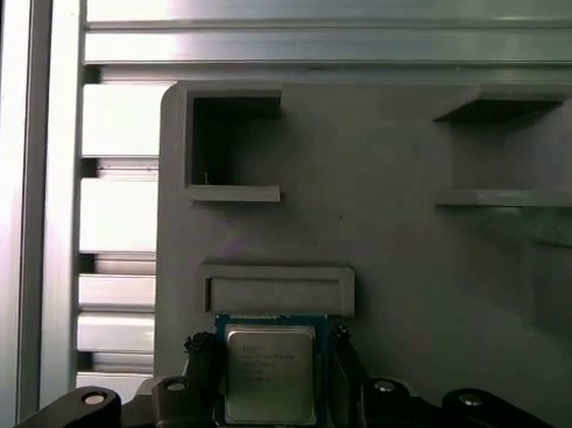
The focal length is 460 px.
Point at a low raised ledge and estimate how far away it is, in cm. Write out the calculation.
Location: (275, 290)
Edges: (203, 289), (354, 290)
Size in pixels = √((354 − 203)² + (290 − 289)²) = 151 px
Physical size ≈ 5.6 cm
Distance from the camera = focal length × physical size / size in pixels = 460 × 5.6 / 151 = 17.1 cm
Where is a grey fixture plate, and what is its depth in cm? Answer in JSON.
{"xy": [396, 234], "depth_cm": 18.0}
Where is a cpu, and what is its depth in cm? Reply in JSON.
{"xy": [270, 373], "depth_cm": 14.4}
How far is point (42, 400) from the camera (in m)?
0.193
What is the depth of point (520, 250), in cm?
17.7
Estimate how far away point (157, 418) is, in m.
0.096
